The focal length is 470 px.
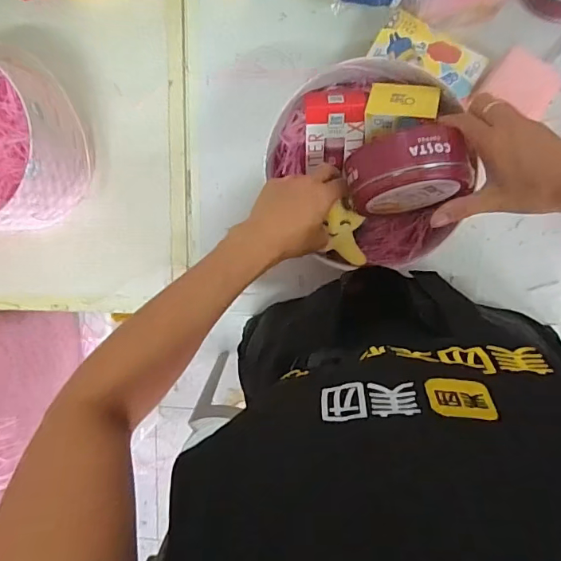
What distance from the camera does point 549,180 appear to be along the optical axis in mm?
371

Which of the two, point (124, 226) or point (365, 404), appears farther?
point (124, 226)

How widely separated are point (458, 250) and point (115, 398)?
47.4 cm

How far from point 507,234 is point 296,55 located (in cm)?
37.0

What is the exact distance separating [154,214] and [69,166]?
0.416ft

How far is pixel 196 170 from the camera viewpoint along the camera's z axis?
65.2cm

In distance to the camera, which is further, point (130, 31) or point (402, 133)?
point (130, 31)

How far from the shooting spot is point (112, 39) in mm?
639

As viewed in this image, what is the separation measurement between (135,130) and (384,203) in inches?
15.14

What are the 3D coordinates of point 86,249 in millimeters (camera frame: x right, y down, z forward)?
(-287, -47, 681)

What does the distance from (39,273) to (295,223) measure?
0.467 meters

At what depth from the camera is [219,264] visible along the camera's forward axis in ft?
1.325

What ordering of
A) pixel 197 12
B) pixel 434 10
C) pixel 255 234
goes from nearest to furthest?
pixel 255 234, pixel 434 10, pixel 197 12

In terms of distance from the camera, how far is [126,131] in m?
0.653

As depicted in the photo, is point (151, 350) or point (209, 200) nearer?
point (151, 350)

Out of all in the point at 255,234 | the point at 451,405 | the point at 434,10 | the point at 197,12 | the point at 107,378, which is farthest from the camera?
the point at 197,12

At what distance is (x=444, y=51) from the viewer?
1.812 feet

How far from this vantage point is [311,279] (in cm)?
66.3

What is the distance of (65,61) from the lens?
651 millimetres

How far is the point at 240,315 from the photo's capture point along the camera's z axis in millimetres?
657

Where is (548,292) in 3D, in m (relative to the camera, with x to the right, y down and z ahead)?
(0.359, 0.014, 0.630)

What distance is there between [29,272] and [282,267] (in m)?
0.388

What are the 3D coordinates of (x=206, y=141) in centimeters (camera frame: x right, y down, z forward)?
(-10.4, -19.6, 64.3)
